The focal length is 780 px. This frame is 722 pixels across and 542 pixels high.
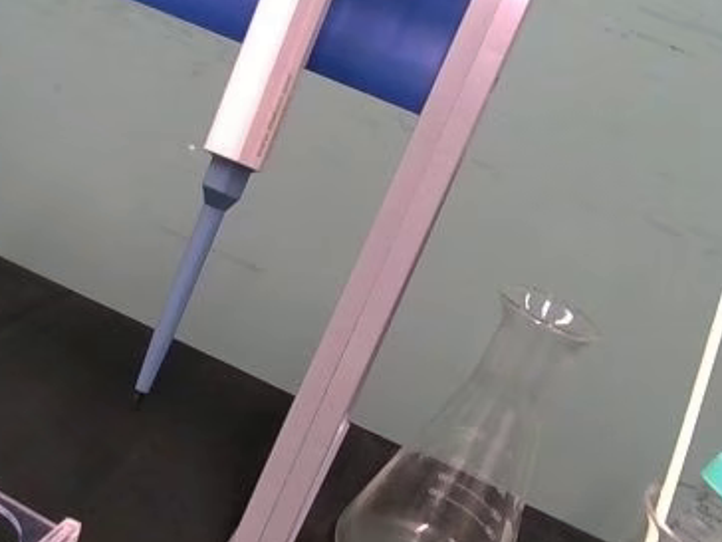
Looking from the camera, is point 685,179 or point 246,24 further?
point 685,179

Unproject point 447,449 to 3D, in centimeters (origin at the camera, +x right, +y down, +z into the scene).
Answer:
(3.7, 7.8, 34.1)

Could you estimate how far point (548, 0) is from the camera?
26.63 inches

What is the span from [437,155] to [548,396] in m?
0.11

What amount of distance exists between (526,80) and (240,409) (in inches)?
15.43

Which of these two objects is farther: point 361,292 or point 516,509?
point 516,509

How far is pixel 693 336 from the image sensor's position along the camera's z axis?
0.71 m

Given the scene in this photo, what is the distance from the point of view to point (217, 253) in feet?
2.60

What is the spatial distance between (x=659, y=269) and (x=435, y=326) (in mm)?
198

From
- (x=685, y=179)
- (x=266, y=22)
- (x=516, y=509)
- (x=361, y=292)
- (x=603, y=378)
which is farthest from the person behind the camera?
(x=603, y=378)

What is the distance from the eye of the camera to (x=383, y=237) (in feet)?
1.02

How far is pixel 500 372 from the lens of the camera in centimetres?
33.4

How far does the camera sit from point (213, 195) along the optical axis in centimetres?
30.4

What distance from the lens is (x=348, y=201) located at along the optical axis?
75.3cm

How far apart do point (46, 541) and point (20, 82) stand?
70.0 cm

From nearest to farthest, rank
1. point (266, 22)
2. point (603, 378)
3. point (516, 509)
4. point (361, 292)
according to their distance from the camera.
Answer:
point (266, 22) → point (361, 292) → point (516, 509) → point (603, 378)

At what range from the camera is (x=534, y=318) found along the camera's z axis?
324 mm

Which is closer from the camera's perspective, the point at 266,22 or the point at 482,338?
the point at 266,22

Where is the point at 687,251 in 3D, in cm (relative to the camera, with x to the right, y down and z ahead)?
(27.1, -1.5, 69.6)

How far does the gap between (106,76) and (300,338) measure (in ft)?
1.07

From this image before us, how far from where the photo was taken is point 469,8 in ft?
1.03

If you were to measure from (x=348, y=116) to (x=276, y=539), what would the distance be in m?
0.48

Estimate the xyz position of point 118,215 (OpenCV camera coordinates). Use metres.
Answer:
(-0.255, -0.059, 0.805)
